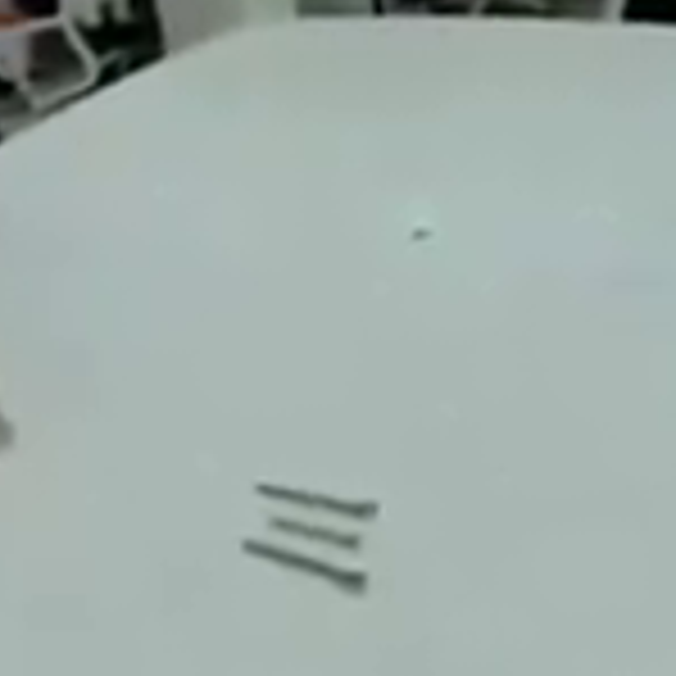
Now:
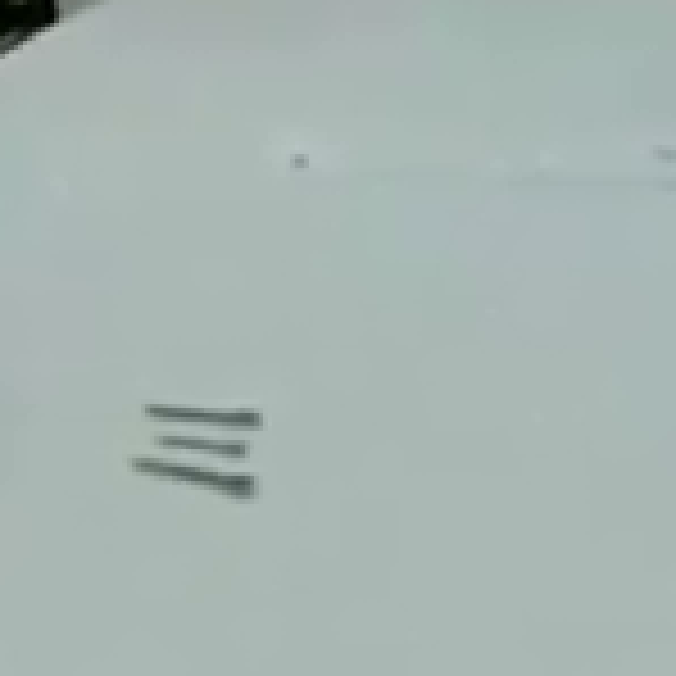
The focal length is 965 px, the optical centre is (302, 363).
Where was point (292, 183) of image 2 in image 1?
[412, 258]
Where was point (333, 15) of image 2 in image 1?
[455, 80]
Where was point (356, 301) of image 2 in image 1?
[475, 393]
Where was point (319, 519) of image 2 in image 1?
[431, 622]
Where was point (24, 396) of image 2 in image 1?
[132, 456]
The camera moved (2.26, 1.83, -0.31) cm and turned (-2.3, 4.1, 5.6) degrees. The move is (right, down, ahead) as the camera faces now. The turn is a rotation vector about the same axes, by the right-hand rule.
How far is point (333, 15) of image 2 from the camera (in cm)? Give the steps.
Match in image 1: (455, 80)
Lens distortion: too large to triangulate
Depth by eye ≈ 87.4 cm
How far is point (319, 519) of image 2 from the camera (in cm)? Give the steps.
Match in image 1: (431, 622)
Lens distortion: too large to triangulate
Depth by eye ≈ 32.7 cm
